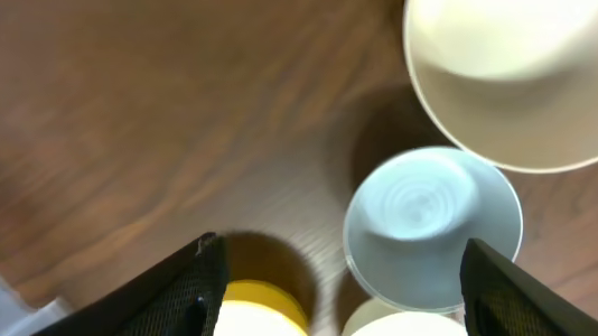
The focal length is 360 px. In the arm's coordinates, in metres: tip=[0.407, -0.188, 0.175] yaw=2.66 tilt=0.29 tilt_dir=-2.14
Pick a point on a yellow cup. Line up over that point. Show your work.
Yellow cup: pixel (254, 291)
Where the gripper would land: (334, 145)
Gap right in the picture ≈ -0.061 m
Gap up in the picture ≈ -0.112 m
Picture right, in the arm's axes = (cos(yaw), sin(yaw)) = (cos(2.66), sin(2.66)) = (-0.886, 0.463)
Picture up, in the arm's axes = (-sin(yaw), cos(yaw)) = (-0.463, -0.886)
Move = gap right · picture right + gap up · picture up = -0.061 · (-0.886, 0.463) + (-0.112) · (-0.463, -0.886) = (0.106, 0.071) m
Goal = tip + move = (0.407, -0.188) + (0.106, 0.071) = (0.513, -0.117) m
Length of the move = √(0.106² + 0.071²) = 0.128 m
Lined up to begin with (within 0.02 m)? 0.128 ≥ 0.02, so no
